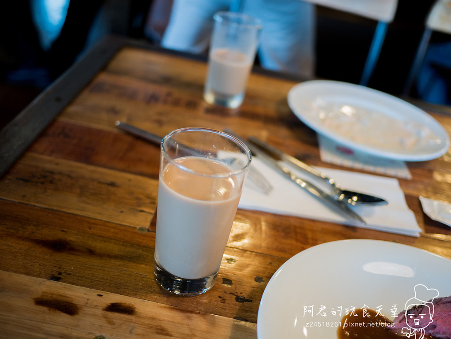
Longest side of the glass of milky beverage at 196,206 — how long? Report lengths in centimeters. Just the number. Answer: 11.9
The glass rim at 212,132 length? Report lengths in centimeters. Just the number. Answer: 6.6
Please tell me the depth of the metal spoon handle at 292,161 as seen from the camera. Report lengths in centimeters. Just the number. Answer: 58.4
How far is the glass of milky beverage at 196,206 to the folded paper napkin at 319,210? Report lengths in centimeters. Just the number. Answer: 16.7
